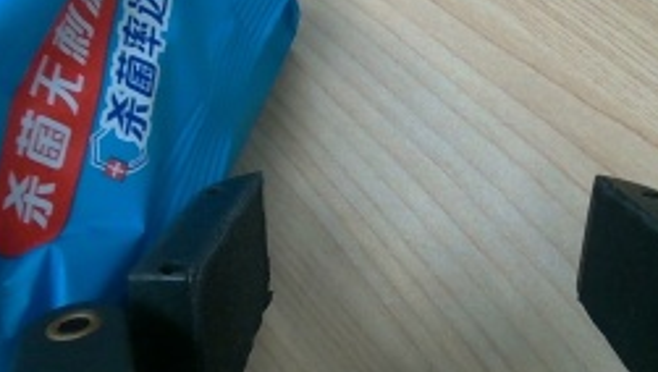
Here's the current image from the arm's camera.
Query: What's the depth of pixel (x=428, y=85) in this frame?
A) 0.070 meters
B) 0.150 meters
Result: B
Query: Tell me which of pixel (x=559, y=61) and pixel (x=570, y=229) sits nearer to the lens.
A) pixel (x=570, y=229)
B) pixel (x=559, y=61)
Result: A
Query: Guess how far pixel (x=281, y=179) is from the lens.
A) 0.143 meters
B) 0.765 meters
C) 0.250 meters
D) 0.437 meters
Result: A
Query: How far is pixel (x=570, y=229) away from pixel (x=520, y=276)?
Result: 0.017 meters
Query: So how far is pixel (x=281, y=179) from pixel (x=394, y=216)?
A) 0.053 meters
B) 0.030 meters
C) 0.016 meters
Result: B
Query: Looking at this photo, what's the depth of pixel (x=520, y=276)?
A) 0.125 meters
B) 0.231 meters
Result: A
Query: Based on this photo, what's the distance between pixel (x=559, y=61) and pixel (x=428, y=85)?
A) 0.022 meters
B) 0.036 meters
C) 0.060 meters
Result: B
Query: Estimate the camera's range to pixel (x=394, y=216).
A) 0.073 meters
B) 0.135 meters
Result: B
